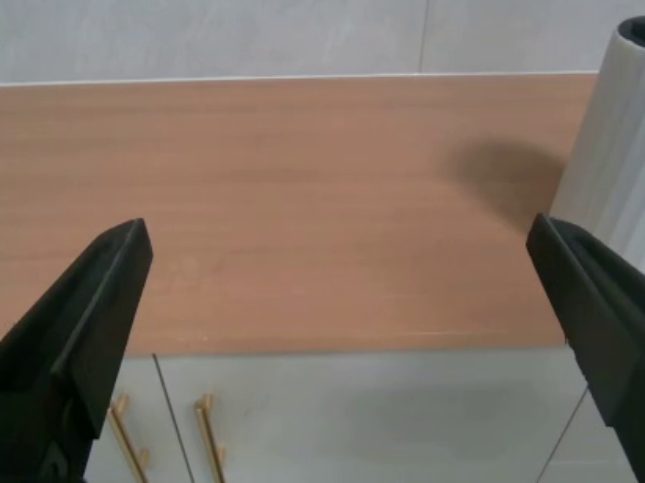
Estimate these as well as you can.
camera to pixel (534, 33) distance pls
(in centimetres) Number only. 85.8
Check if pixel (190, 3) is closer to camera than pixel (170, 432). (Y/N) N
Is pixel (380, 43) less than 40 centimetres out from the lens? (Y/N) N
Judging from the image, how far is pixel (380, 43) from pixel (170, 432) in centimetres? Number only. 68.0
Pixel (535, 165) — depth in centimetres? Number only. 63.2
At what distance from the camera does pixel (255, 10) appear in centimetres? Number only. 80.4
Give an estimate of the distance between pixel (535, 165) and pixel (255, 10). (in centimetres) Number only. 49.0
